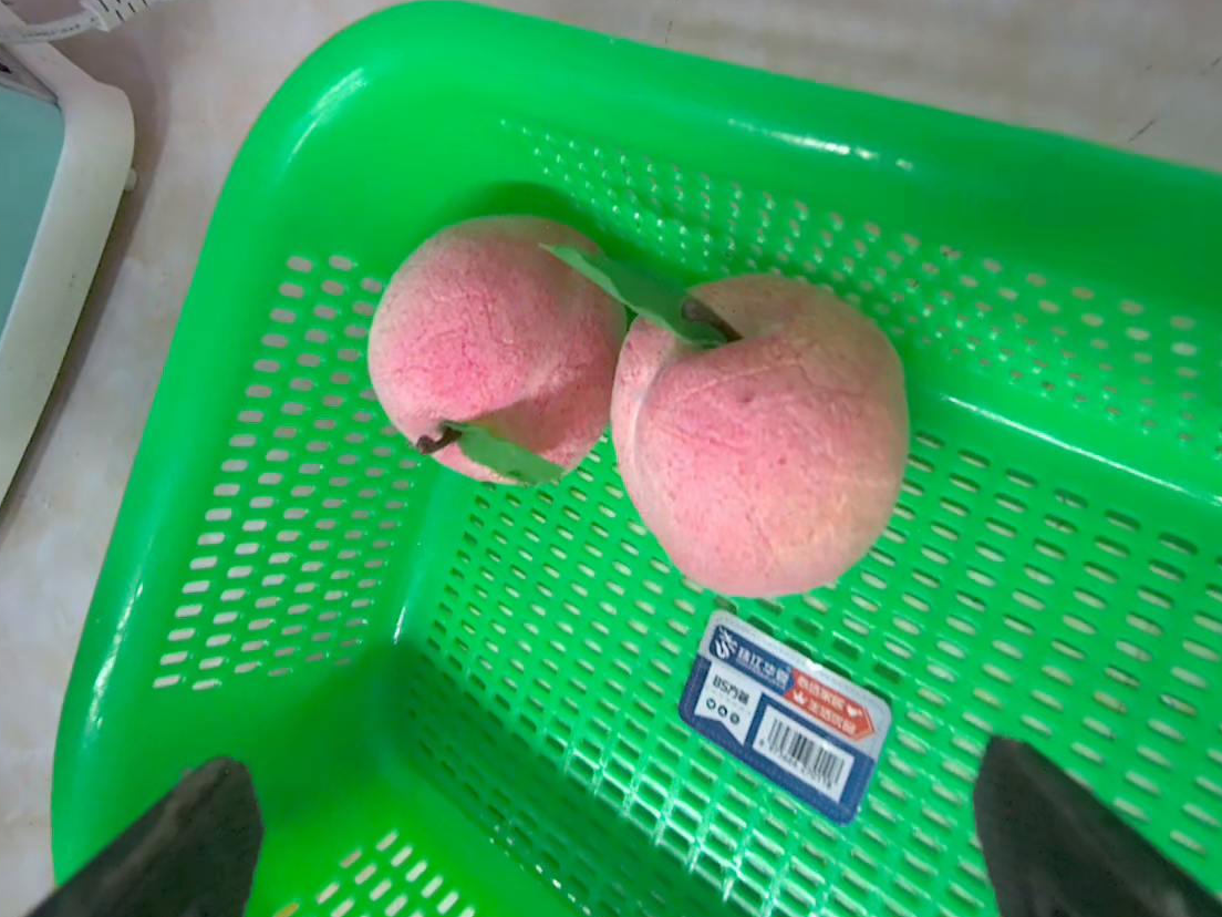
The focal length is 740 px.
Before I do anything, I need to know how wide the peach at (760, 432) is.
A grasp on the peach at (760, 432) requires a jaw opening of about 6.8 centimetres.

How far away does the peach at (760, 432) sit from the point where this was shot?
The peach at (760, 432) appears at a camera distance of 15.8 centimetres.

